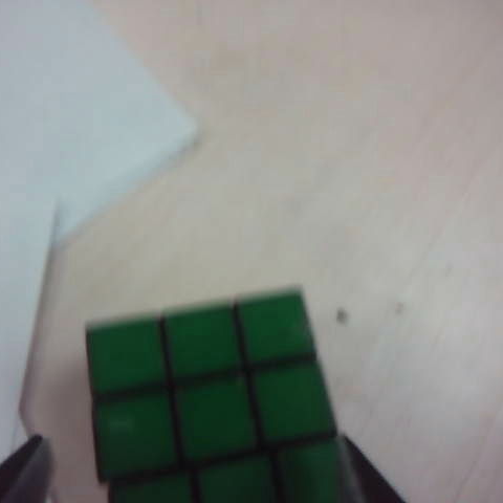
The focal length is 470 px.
- Distance from the jaw tips to the cube at column 202, row 334 along the approach axis?
- 0.029 m
- Please report the up or down distance, in the wrist camera image, between the gripper's pointing line and the cube at column 202, row 334.
- 0.004 m up
